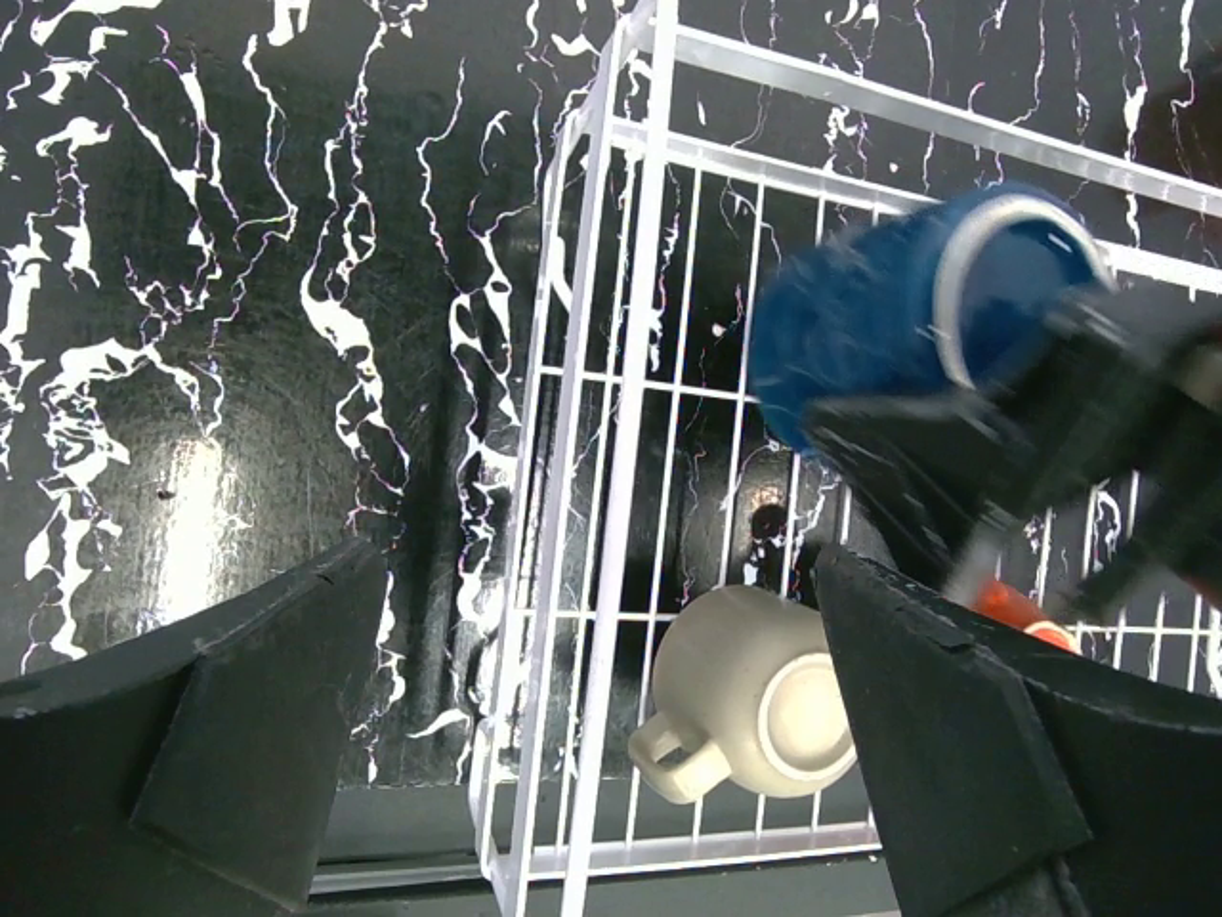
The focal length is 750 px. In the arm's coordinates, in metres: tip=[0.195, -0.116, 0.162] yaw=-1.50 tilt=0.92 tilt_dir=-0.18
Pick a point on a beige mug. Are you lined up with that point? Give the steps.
Beige mug: at (749, 702)
Going straight down, the gripper lands at: (545, 540)
Offset right in the image ≈ 0.067 m
Offset up in the image ≈ -0.051 m
Image right, in the arm's axes = (cos(yaw), sin(yaw)) = (cos(-1.50), sin(-1.50)) = (0.071, -0.997)
Image up, in the arm's axes = (-sin(yaw), cos(yaw)) = (0.997, 0.071)
Move = offset right × image right + offset up × image up = 0.067 × (0.071, -0.997) + (-0.051) × (0.997, 0.071) = (-0.046, -0.070) m
Target = tip + move = (0.195, -0.116) + (-0.046, -0.070) = (0.149, -0.186) m
Length of the move = √((-0.046)² + (-0.070)²) = 0.084 m
Lined up (within 0.02 m)? 0.084 ≥ 0.02, so no
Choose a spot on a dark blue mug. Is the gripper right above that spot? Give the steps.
Dark blue mug: at (923, 304)
Going straight down, the gripper lands at: (545, 540)
Offset right in the image ≈ 0.099 m
Offset up in the image ≈ 0.066 m
Image right, in the arm's axes = (cos(yaw), sin(yaw)) = (cos(-1.50), sin(-1.50)) = (0.071, -0.997)
Image up, in the arm's axes = (-sin(yaw), cos(yaw)) = (0.997, 0.071)
Move = offset right × image right + offset up × image up = 0.099 × (0.071, -0.997) + 0.066 × (0.997, 0.071) = (0.073, -0.094) m
Target = tip + move = (0.195, -0.116) + (0.073, -0.094) = (0.268, -0.210) m
Length of the move = √(0.073² + (-0.094)²) = 0.119 m
Lined up (within 0.02 m)? 0.119 ≥ 0.02, so no
